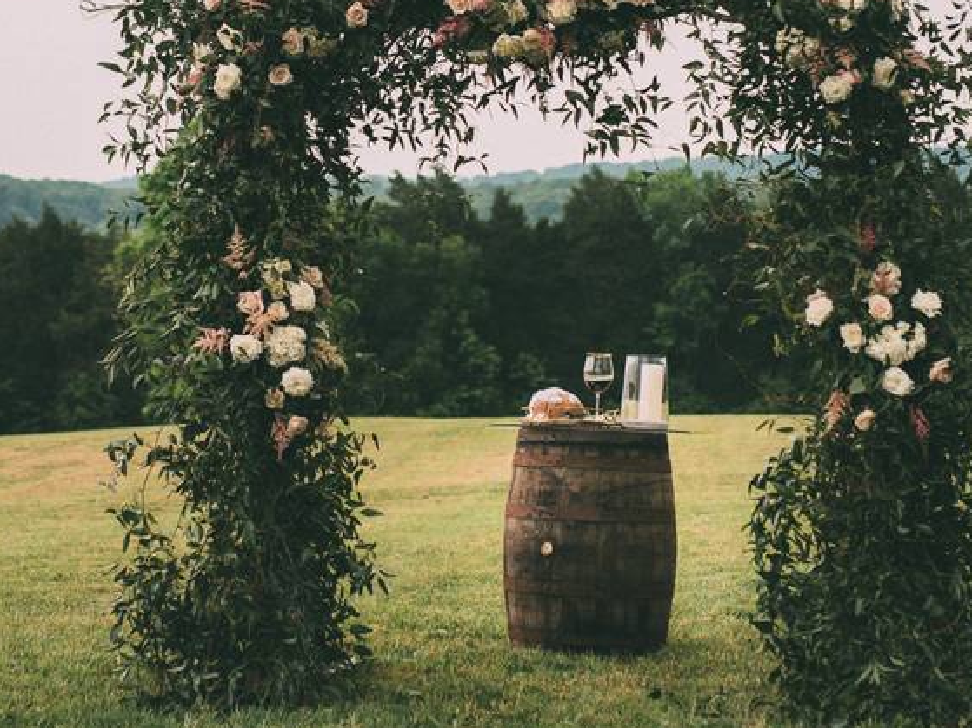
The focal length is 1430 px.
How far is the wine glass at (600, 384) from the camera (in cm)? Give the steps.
Opposite edges: (598, 351), (598, 417)
Actual span: about 39.2 cm
Apparent span = 417 - 351 = 66 px
Depth = focal length * actual span / apparent span = 1430 * 39.2 / 66 = 849.3 cm
